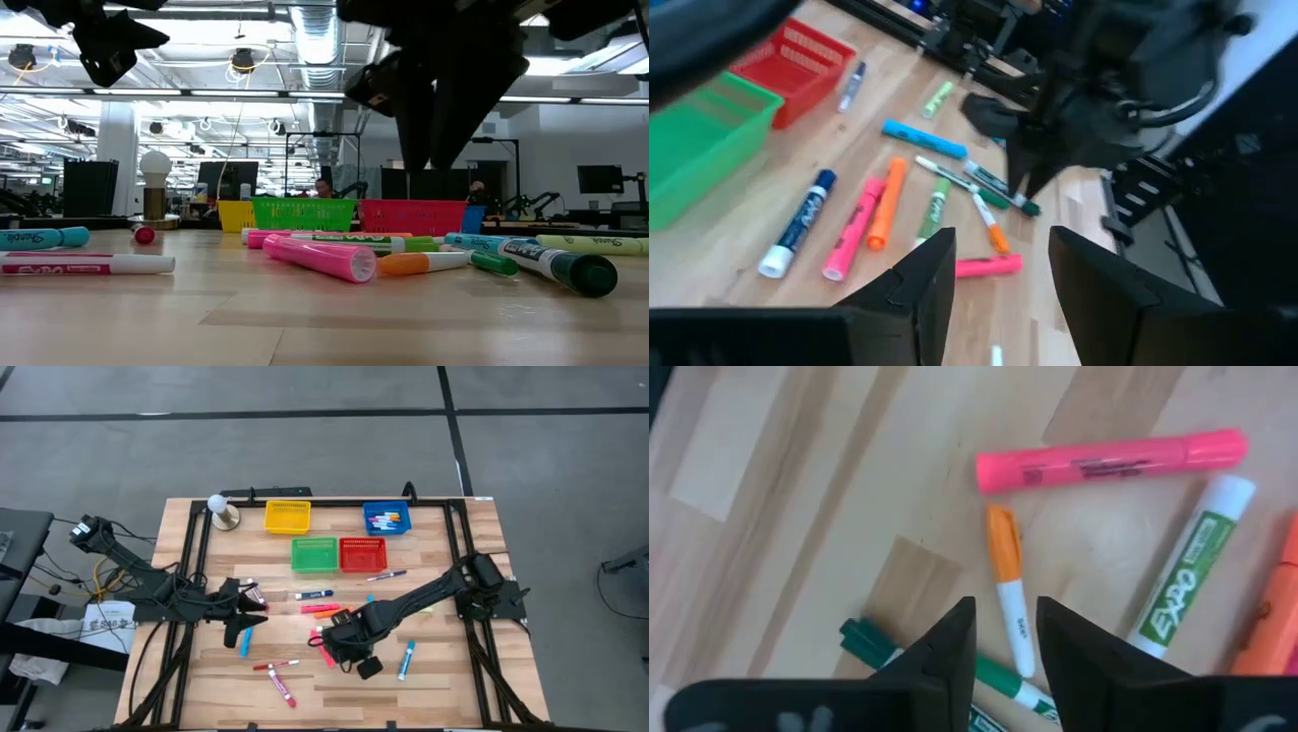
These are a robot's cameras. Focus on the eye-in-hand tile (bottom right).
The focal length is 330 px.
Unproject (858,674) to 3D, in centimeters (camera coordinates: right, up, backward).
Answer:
(-6.2, -6.6, -17.6)

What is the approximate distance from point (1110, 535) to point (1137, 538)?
1.4 centimetres

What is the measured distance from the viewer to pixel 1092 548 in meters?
0.164

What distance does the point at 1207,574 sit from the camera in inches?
5.80

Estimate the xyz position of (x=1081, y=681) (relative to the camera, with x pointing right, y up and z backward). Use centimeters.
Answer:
(2.3, -2.8, -7.1)

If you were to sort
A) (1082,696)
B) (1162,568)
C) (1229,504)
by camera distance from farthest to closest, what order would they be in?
(1162,568) → (1229,504) → (1082,696)

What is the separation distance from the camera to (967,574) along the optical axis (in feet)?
0.551

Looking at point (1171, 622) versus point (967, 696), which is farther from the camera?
point (1171, 622)

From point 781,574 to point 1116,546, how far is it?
0.570ft

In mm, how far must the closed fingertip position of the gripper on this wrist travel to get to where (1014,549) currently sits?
53

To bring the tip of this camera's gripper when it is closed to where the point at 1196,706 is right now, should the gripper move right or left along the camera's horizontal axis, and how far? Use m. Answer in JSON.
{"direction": "right", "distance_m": 0.016}

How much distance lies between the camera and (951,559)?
0.168 metres

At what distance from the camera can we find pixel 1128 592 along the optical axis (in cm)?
16.5

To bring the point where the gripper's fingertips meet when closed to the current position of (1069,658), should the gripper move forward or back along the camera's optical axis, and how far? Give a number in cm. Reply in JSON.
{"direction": "back", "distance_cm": 3.2}

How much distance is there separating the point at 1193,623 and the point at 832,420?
20.9 cm

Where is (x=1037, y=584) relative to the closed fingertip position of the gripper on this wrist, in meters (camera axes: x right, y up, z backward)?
(0.021, 0.001, -0.058)

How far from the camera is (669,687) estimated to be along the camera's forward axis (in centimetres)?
18.2

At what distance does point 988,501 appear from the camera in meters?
0.164

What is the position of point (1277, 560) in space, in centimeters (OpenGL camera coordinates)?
(14.9, -0.5, -16.0)

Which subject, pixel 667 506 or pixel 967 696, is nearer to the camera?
pixel 967 696

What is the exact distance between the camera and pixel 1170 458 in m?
0.145

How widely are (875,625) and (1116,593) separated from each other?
0.406 feet

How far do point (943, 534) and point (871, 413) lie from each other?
70mm

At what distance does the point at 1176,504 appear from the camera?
0.525 ft

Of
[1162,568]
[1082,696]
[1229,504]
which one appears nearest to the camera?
[1082,696]

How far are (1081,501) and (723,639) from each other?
0.204m
